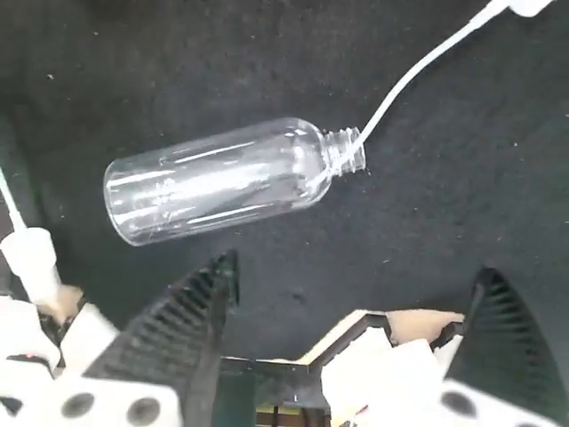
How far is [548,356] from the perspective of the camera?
8.4 centimetres

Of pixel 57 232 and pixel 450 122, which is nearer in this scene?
pixel 450 122

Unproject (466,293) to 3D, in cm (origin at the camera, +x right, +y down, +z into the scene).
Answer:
(10.8, 4.8, 23.4)

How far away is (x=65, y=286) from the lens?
24.7 cm

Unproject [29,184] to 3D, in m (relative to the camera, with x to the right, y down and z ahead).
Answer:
(-0.133, -0.013, 0.216)

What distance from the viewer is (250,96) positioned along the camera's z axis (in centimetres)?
18.7

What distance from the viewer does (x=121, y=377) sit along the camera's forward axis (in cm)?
8.1

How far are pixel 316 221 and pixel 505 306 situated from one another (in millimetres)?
123

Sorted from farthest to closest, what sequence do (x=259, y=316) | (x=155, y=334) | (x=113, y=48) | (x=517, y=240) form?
(x=259, y=316) → (x=517, y=240) → (x=113, y=48) → (x=155, y=334)

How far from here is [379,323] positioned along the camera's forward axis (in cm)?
25.2

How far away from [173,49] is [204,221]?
0.278 ft

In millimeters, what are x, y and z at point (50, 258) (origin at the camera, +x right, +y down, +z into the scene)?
(-128, 27, 227)

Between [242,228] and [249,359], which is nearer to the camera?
[242,228]

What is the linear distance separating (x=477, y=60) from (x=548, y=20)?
3.0 cm

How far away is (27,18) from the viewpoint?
0.584ft

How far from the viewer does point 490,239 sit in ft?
0.708

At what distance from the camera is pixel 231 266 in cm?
11.8

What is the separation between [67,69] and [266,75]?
92 mm

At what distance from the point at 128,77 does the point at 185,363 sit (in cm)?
14.6

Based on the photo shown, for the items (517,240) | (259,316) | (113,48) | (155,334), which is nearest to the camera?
(155,334)

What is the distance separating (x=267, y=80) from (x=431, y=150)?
0.279 feet

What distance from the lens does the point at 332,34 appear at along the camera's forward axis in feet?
0.567

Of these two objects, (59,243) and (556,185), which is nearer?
(556,185)
